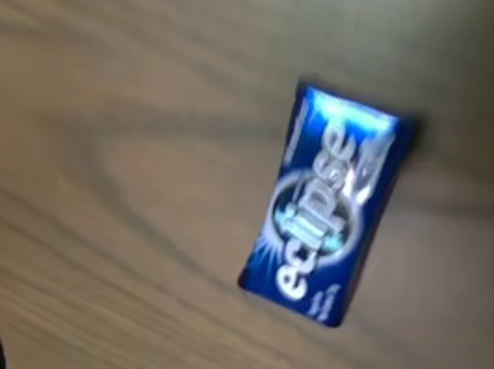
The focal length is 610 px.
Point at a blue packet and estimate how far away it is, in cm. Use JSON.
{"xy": [327, 206], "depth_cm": 18.9}
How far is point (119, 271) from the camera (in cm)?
24.3
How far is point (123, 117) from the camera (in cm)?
22.9
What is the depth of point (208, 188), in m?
0.225
